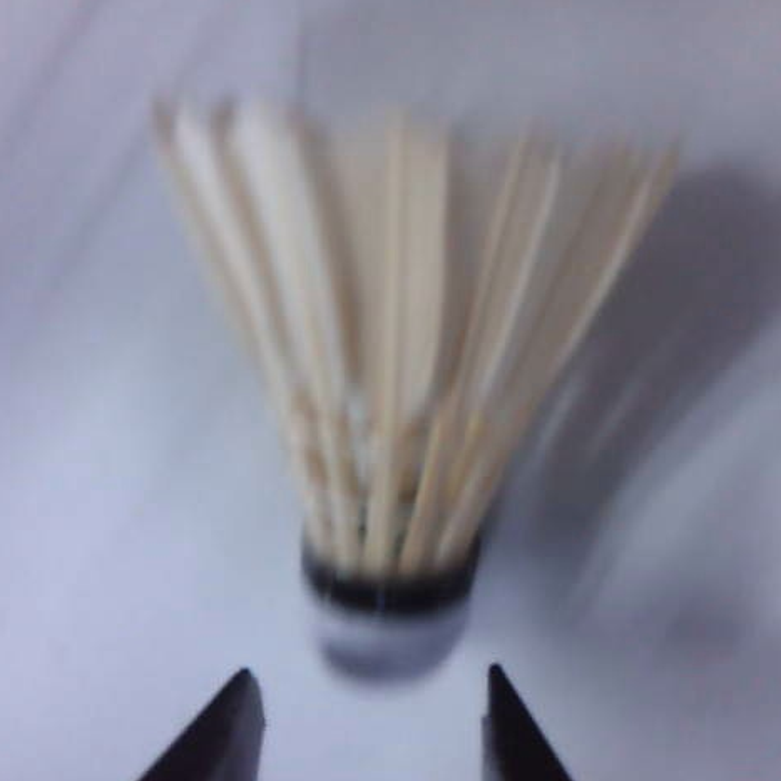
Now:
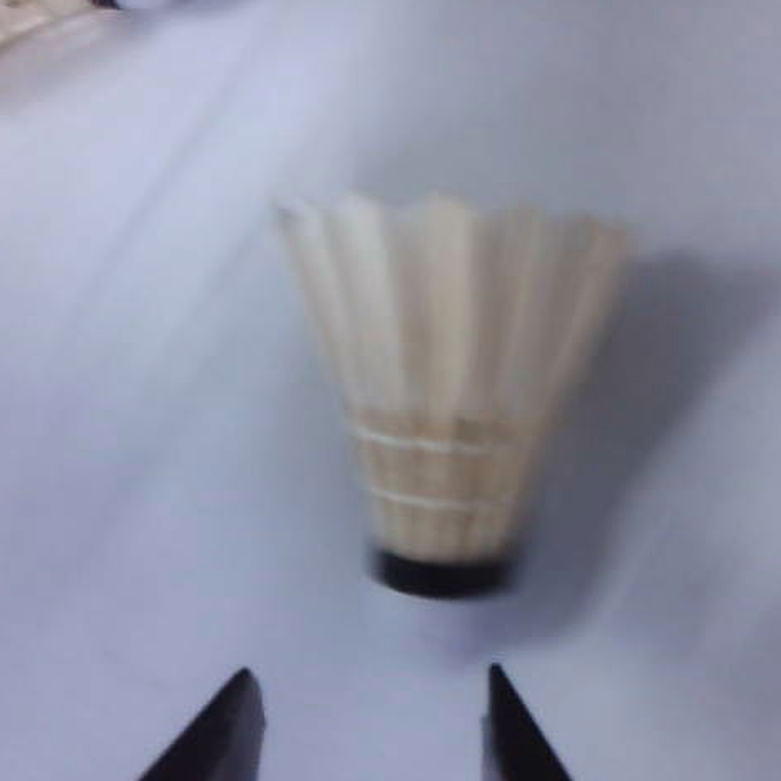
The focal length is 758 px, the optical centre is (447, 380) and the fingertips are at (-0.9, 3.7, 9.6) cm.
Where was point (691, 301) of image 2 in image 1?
[734, 236]
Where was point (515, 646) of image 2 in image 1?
[475, 652]
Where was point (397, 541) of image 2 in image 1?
[338, 554]
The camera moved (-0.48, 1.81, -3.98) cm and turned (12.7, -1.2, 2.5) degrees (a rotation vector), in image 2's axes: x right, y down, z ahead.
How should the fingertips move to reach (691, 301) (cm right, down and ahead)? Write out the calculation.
Same point in image 1: (734, 236)
Lens distortion: small
Corrected for the turn = (734, 236) rotated by (-12.7, 1.2, -2.5) degrees = (744, 393)
Parallax in y = 393 − 301 = 92 px
Pixels from centre = 393 − 380 = 13 px
Depth = (focal length × move down − pixels from centre × move ahead) ÷ parallax = (758 × 1.81 − 13 × (-3.98)) ÷ 92 = (1371.98 − (-51.74)) ÷ 92 = 1423.72 ÷ 92 = 15.5 cm
Right of the camera = (x − centre x) × depth ÷ focal length = (691 − 447) × 15.5 ÷ 758 = 5.0 cm
Down from the camera = (y − centre y) × depth ÷ focal length = (301 − 380) × 15.5 ÷ 758 = -1.6 cm
Offset = (right, down, depth) − fingertips = (5.0, -1.6, 15.5) − (-0.9, 3.7, 9.6) = (5.9, -5.3, 5.9) cm
Between the fingers? no
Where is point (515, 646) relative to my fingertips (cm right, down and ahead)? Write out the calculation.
Same point in image 1: (475, 652)
Lens distortion: small
Corrected for the turn = (475, 652) rotated by (-12.7, 1.2, -2.5) degrees = (512, 860)
Parallax in y = 860 − 646 = 214 px
Pixels from centre = 860 − 380 = 480 px
Depth = (focal length × move down − pixels from centre × move ahead) ÷ parallax = (758 × 1.81 − 480 × (-3.98)) ÷ 214 = (1371.98 − (-1910.4)) ÷ 214 = 3282.38 ÷ 214 = 15.3 cm
Right of the camera = (x − centre x) × depth ÷ focal length = (515 − 447) × 15.3 ÷ 758 = 1.4 cm
Down from the camera = (y − centre y) × depth ÷ focal length = (646 − 380) × 15.3 ÷ 758 = 5.4 cm
Offset = (right, down, depth) − fingertips = (1.4, 5.4, 15.3) − (-0.9, 3.7, 9.6) = (2.3, 1.7, 5.7) cm
Between the fingers? no
